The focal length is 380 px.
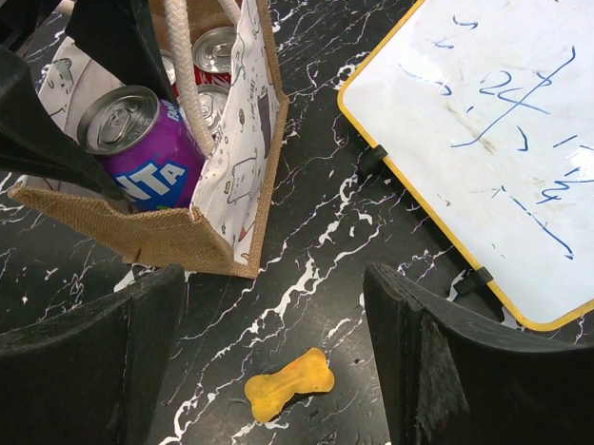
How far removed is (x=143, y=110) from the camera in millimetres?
220

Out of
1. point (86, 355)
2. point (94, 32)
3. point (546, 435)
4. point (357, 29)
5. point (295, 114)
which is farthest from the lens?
point (357, 29)

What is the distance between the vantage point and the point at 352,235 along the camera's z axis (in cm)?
37.2

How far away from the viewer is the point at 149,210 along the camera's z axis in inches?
9.77

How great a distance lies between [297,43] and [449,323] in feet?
1.54

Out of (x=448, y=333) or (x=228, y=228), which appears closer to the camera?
(x=448, y=333)

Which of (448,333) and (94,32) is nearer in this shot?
(448,333)

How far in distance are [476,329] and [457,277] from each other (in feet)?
0.95

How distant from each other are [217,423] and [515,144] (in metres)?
0.34

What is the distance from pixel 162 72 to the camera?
0.23 metres

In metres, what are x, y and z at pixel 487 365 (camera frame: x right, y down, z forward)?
(0.031, 0.024, 0.061)

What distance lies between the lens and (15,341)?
7.2 cm

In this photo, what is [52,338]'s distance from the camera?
74 millimetres

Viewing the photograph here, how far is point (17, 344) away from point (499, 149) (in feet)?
1.13

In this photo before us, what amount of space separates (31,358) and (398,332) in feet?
0.28

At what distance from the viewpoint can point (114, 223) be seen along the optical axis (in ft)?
0.82

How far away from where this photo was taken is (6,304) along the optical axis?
1.221 ft

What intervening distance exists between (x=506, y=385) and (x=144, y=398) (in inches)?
3.88

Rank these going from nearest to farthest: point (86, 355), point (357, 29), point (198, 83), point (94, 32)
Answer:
point (86, 355) < point (94, 32) < point (198, 83) < point (357, 29)

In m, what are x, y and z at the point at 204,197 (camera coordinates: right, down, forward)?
(-0.060, -0.016, 0.241)

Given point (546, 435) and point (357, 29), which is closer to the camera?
point (546, 435)

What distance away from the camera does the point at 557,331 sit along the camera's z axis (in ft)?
1.05

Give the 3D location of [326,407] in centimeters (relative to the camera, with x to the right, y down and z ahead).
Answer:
(2.5, 15.7, 31.4)
